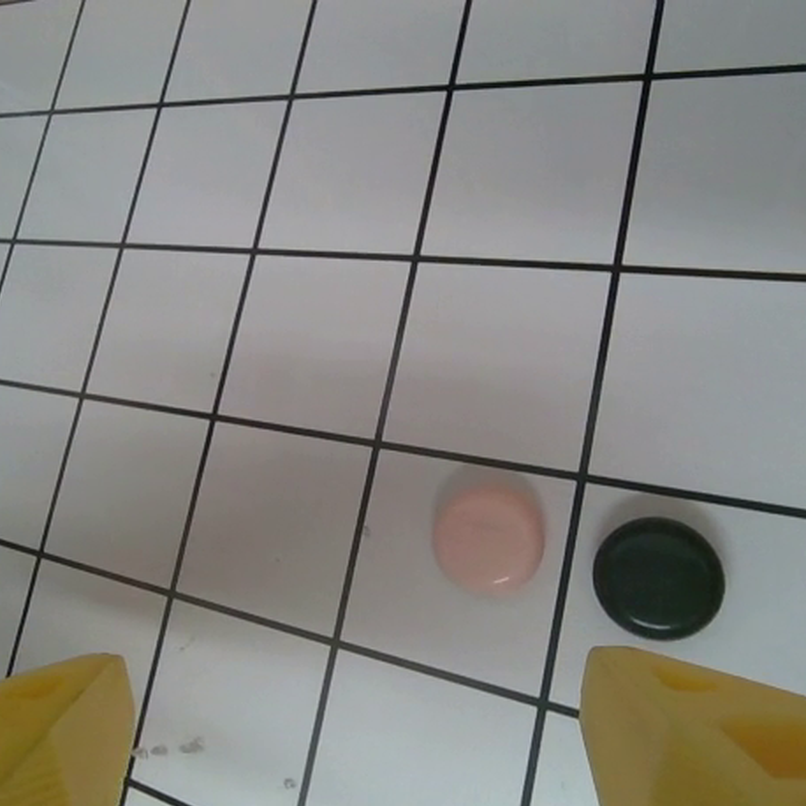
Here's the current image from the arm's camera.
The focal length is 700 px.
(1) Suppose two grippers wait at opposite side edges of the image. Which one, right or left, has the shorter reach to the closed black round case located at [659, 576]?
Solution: right
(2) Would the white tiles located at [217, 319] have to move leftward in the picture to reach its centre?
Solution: no
